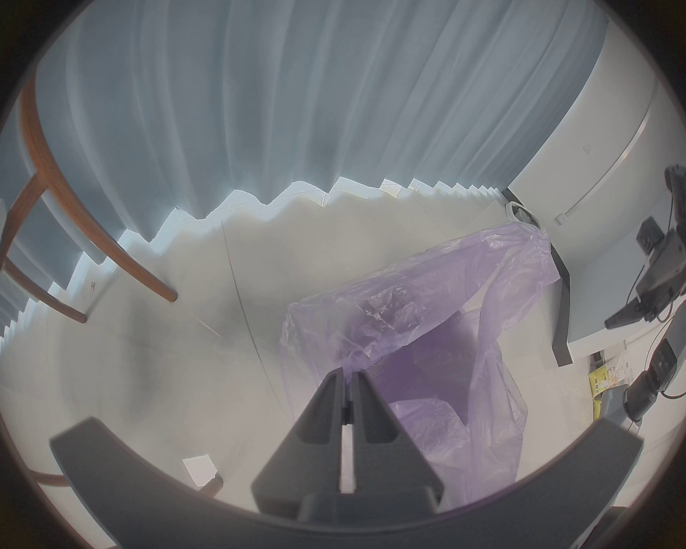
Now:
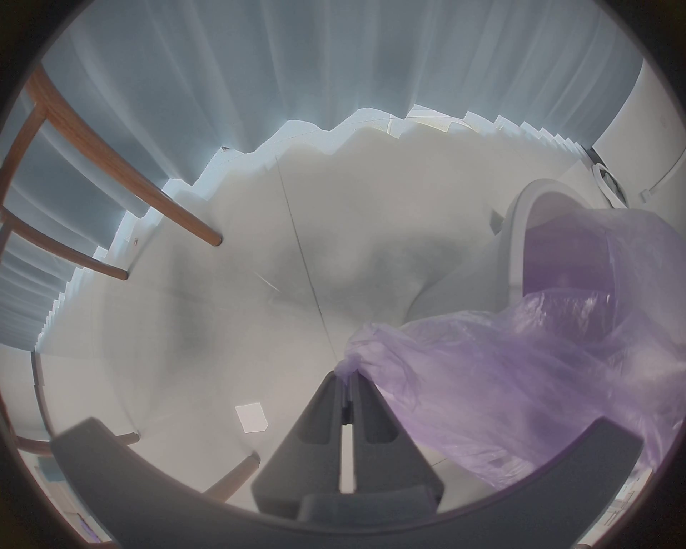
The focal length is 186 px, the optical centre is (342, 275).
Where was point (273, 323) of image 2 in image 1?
[224, 367]
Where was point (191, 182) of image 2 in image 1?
[148, 239]
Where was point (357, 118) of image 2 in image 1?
[291, 190]
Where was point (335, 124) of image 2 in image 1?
[272, 198]
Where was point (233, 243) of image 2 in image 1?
[186, 300]
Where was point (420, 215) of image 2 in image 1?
[336, 275]
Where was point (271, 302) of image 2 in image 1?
[221, 350]
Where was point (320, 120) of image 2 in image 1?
[260, 193]
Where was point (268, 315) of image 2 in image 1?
[219, 360]
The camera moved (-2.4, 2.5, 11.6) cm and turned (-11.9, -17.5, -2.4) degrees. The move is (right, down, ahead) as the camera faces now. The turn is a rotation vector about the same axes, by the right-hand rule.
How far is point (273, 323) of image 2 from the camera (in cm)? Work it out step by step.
In image 1: (224, 367)
Lens distortion: too large to triangulate
Depth by eye: about 29.7 cm
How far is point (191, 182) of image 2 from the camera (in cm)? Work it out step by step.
In image 1: (148, 239)
Lens distortion: too large to triangulate
Depth by eye: about 35.1 cm
